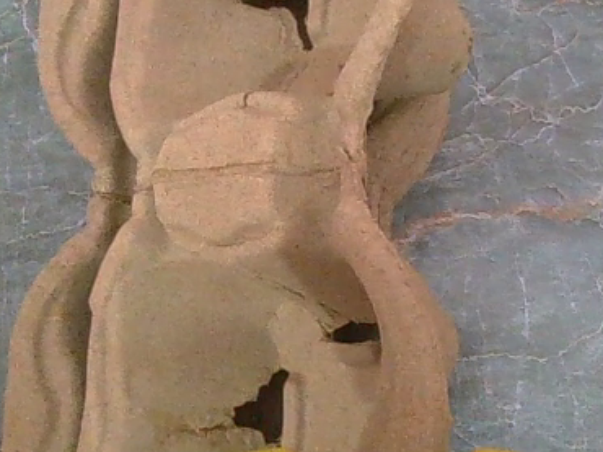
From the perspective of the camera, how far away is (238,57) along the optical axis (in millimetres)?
178

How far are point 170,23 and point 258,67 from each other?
25mm

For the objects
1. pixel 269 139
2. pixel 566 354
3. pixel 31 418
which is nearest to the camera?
pixel 269 139

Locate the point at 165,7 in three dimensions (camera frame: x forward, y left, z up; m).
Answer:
(0.171, 0.035, 0.056)

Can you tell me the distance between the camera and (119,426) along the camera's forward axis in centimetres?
15.5

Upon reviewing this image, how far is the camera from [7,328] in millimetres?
262

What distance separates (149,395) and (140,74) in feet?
0.261

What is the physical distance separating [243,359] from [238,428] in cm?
1.8

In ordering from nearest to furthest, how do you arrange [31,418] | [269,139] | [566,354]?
1. [269,139]
2. [31,418]
3. [566,354]

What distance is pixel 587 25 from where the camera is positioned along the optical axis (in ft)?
0.784

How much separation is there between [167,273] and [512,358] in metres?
0.131

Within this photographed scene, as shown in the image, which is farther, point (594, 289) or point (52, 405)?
point (594, 289)

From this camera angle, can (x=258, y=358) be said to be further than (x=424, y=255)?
No

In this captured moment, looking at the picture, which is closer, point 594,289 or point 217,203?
point 217,203

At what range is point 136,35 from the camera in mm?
169

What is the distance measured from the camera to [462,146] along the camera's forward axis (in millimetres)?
240

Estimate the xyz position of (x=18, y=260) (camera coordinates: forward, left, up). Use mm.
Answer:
(266, 111, -14)

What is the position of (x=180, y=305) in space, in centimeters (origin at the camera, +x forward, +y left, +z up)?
(16.0, 2.9, -2.0)

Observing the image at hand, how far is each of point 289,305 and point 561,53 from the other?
15.8cm

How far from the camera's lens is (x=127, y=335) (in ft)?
0.514

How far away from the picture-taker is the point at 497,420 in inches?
8.59

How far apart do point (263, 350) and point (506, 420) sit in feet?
0.336

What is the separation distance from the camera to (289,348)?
16.5 centimetres
